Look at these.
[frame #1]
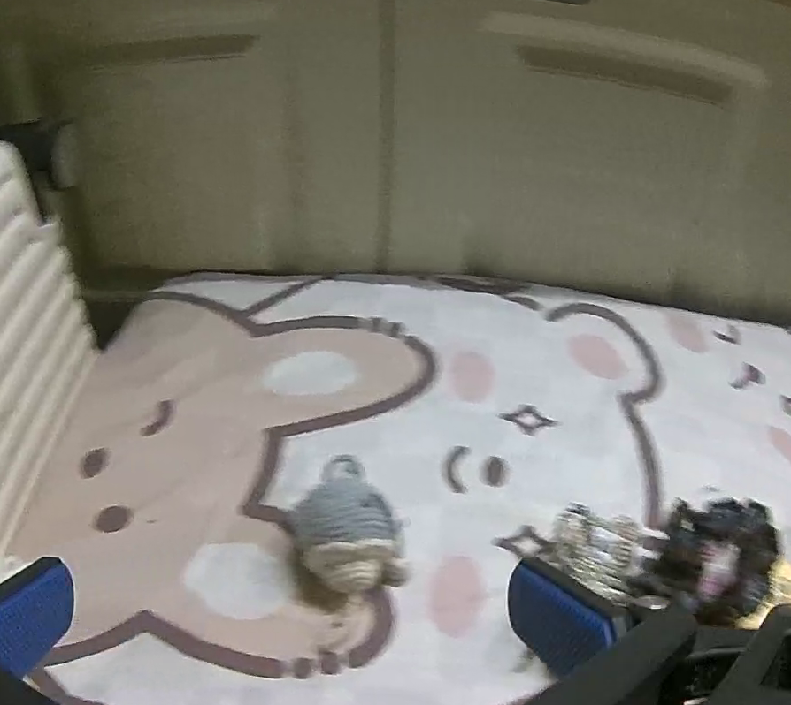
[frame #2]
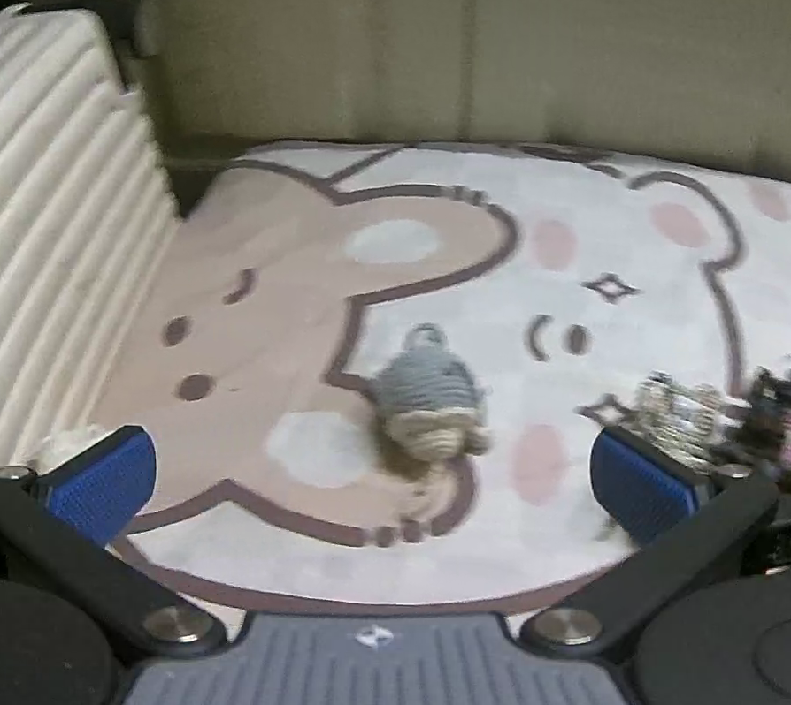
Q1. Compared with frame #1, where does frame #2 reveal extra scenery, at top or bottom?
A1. Bottom.

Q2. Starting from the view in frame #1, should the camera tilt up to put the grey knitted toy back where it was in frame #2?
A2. No.

